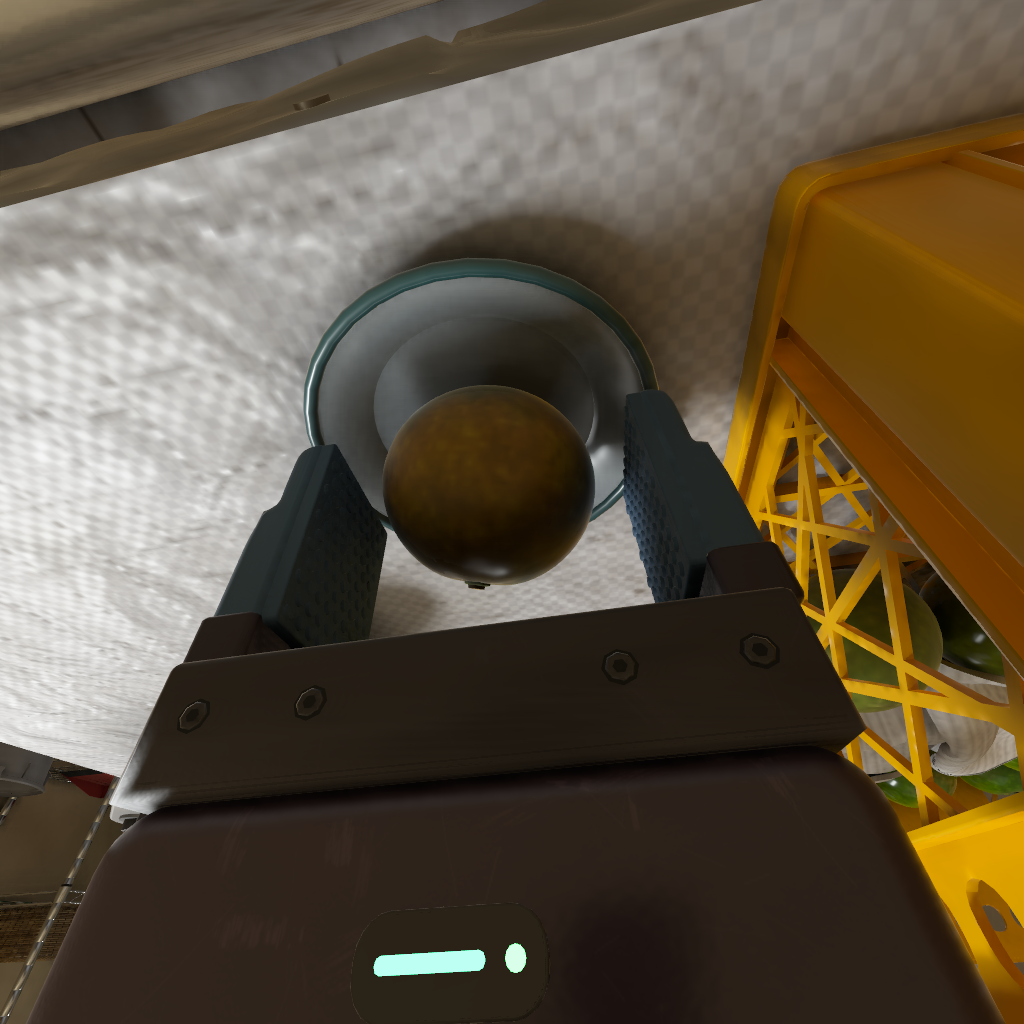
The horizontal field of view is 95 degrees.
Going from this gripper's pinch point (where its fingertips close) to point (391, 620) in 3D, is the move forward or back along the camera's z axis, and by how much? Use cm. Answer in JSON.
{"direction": "forward", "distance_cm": 10.7}

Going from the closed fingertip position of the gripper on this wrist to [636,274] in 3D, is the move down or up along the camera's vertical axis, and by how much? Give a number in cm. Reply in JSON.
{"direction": "up", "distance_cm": 4.9}

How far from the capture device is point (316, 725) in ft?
0.205

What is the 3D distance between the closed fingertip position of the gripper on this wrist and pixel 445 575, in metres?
0.032

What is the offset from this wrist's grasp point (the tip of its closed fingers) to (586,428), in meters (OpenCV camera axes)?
(0.030, -0.016, 0.020)

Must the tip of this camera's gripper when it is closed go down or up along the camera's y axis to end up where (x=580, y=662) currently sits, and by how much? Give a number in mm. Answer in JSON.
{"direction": "down", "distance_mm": 31}

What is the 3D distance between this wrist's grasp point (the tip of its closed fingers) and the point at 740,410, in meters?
0.081

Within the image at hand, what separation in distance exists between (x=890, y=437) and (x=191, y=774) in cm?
13.4

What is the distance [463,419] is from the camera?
0.104m

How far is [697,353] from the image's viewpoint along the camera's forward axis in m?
0.134

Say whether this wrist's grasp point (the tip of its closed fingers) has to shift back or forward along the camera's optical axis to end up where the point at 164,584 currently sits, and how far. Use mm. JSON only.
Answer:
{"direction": "forward", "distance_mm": 76}

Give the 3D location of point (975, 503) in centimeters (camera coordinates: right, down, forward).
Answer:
(7.1, -0.1, 7.1)

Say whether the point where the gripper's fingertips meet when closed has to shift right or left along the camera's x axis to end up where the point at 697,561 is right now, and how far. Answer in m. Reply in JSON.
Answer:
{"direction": "right", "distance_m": 0.037}

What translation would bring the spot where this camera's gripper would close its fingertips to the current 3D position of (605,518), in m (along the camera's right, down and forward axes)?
(0.043, 0.014, 0.055)

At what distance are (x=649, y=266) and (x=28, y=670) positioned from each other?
0.374 meters

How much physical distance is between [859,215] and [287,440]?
156mm

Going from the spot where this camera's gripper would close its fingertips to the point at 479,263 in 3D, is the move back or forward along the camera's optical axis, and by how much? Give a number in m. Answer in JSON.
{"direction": "back", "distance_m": 0.029}

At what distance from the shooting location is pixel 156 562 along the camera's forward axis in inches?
7.69

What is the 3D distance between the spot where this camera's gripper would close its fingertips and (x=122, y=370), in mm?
108

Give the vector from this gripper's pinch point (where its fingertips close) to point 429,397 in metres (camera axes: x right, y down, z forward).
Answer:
(-0.019, -0.024, 0.009)
